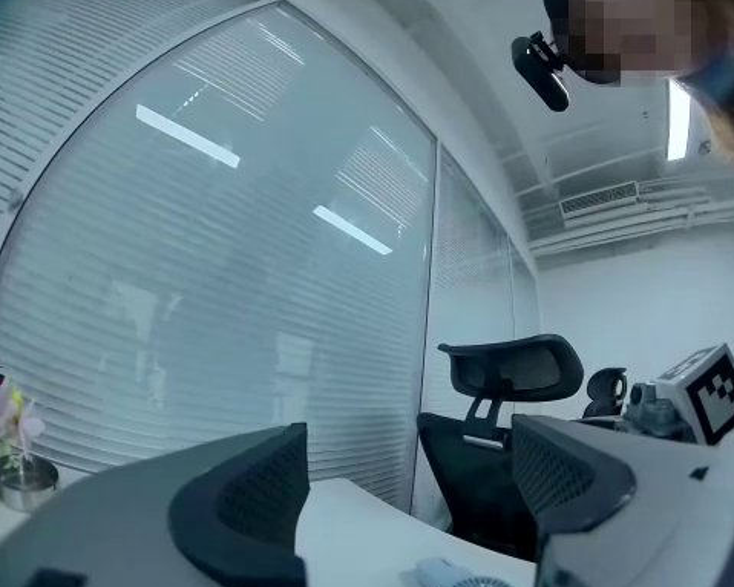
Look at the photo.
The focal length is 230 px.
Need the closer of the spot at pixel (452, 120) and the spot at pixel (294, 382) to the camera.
The spot at pixel (294, 382)

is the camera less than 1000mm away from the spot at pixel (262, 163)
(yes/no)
Yes

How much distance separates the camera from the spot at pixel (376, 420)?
607mm

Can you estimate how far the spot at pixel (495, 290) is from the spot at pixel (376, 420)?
1152mm

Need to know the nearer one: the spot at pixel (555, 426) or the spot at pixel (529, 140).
The spot at pixel (555, 426)

